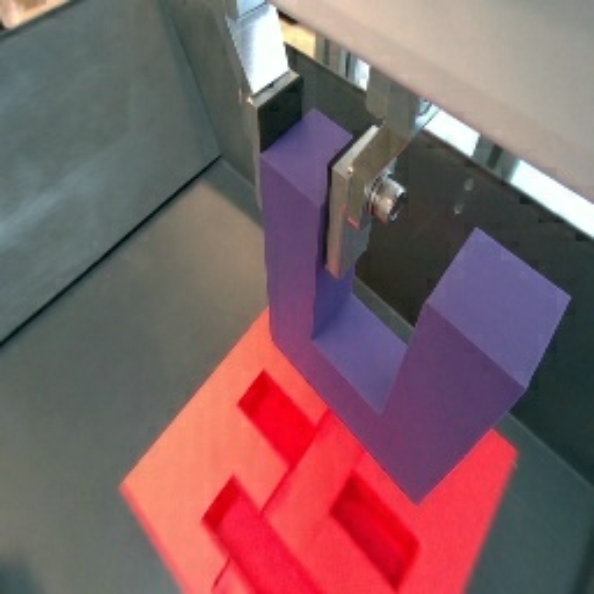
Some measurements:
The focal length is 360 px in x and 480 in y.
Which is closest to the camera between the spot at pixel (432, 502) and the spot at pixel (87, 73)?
the spot at pixel (432, 502)
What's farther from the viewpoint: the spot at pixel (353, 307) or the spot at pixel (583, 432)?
the spot at pixel (583, 432)
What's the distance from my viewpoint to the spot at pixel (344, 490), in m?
0.325 m
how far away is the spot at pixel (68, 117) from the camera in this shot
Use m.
0.435 m
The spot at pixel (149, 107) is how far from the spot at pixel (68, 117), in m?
0.097 m
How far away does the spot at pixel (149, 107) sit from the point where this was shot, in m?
0.483 m
